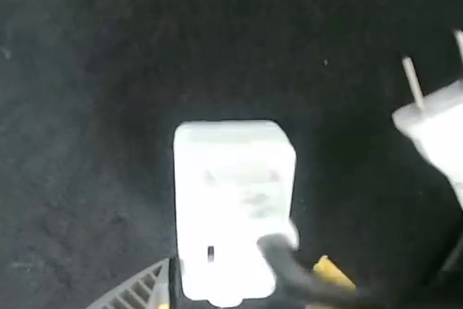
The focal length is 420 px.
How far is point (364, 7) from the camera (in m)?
0.102
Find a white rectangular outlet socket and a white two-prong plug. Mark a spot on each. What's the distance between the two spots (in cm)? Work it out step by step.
White rectangular outlet socket: at (230, 193), depth: about 10.4 cm
White two-prong plug: at (454, 127), depth: about 10.6 cm
Offset across the image: about 5.8 cm
Depth offset = 10.6 - 10.4 = 0.2 cm
Total distance = sqrt(offset across the image^2 + depth offset^2) = sqrt(5.8^2 + 0.2^2) = 5.8 cm
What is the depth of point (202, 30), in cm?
10.3
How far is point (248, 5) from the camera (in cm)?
10.0
